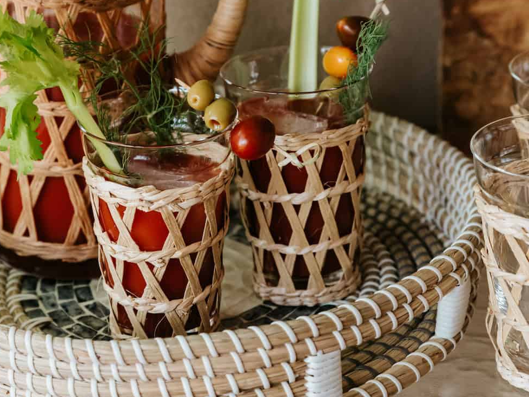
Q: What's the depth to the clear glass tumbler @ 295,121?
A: 0.698 m
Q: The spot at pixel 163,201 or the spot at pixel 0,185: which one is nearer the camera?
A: The spot at pixel 163,201
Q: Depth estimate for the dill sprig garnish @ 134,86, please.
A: 0.706 m
